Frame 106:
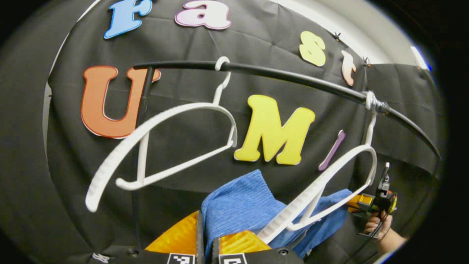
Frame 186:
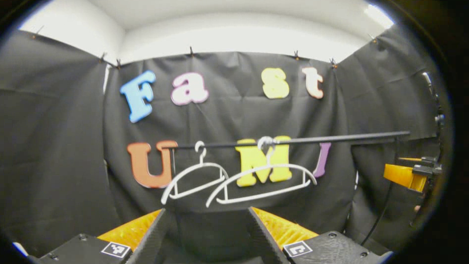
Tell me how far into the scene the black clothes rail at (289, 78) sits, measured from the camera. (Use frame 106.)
Close to 192 millimeters.
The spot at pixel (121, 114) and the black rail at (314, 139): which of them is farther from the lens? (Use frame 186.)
It would be the spot at pixel (121, 114).
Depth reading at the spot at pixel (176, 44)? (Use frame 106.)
Close to 438 millimeters.
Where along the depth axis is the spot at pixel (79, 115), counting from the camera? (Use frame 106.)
Roughly 355 millimeters from the viewpoint.
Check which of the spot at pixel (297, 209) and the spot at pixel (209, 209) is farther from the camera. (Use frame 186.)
The spot at pixel (297, 209) sits farther back.
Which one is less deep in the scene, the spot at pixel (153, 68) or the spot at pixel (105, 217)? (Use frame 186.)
Should be the spot at pixel (105, 217).
